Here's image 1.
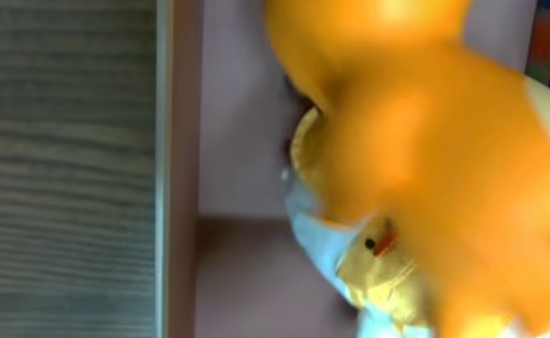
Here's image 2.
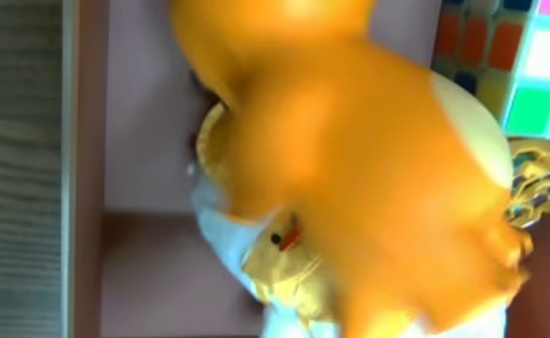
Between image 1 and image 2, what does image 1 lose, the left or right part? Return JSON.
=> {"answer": "right"}
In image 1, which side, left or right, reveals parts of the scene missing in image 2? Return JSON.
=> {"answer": "left"}
